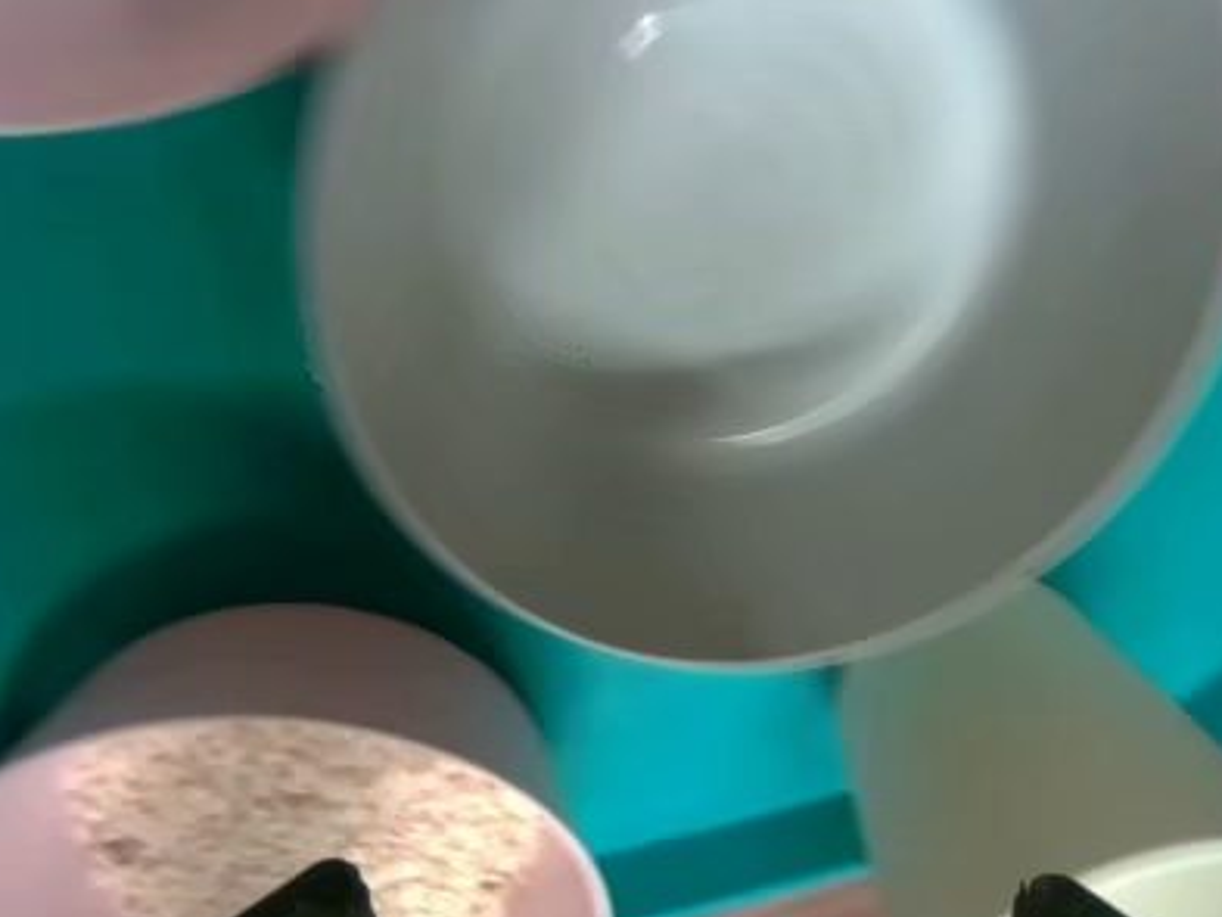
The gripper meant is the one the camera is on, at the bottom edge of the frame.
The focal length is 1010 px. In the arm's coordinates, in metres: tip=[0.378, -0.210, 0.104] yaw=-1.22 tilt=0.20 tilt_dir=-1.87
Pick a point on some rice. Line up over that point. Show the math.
Rice: at (212, 803)
Where the gripper would land: (605, 455)
Gap right in the image: about -0.085 m
Gap up in the image: about -0.080 m
Image right, in the arm's axes = (cos(yaw), sin(yaw)) = (cos(-1.22), sin(-1.22)) = (0.344, -0.939)
Image up, in the arm's axes = (-sin(yaw), cos(yaw)) = (0.939, 0.344)
Move = gap right * image right + gap up * image up = -0.085 * (0.344, -0.939) + (-0.080) * (0.939, 0.344) = (-0.104, 0.052) m
Target = tip + move = (0.378, -0.210) + (-0.104, 0.052) = (0.274, -0.158) m
Length of the move = sqrt((-0.104)^2 + 0.052^2) = 0.116 m
Already lined up (within 0.02 m)? 0.116 >= 0.02, so no
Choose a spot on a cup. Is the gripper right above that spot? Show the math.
Cup: at (1036, 769)
Where the gripper would land: (605, 455)
Gap right in the image: about 0.067 m
Gap up in the image: about -0.041 m
Image right, in the arm's axes = (cos(yaw), sin(yaw)) = (cos(-1.22), sin(-1.22)) = (0.344, -0.939)
Image up, in the arm's axes = (-sin(yaw), cos(yaw)) = (0.939, 0.344)
Move = gap right * image right + gap up * image up = 0.067 * (0.344, -0.939) + (-0.041) * (0.939, 0.344) = (-0.015, -0.077) m
Target = tip + move = (0.378, -0.210) + (-0.015, -0.077) = (0.363, -0.287) m
Length of the move = sqrt((-0.015)^2 + (-0.077)^2) = 0.078 m
Lined up (within 0.02 m)? 0.078 >= 0.02, so no
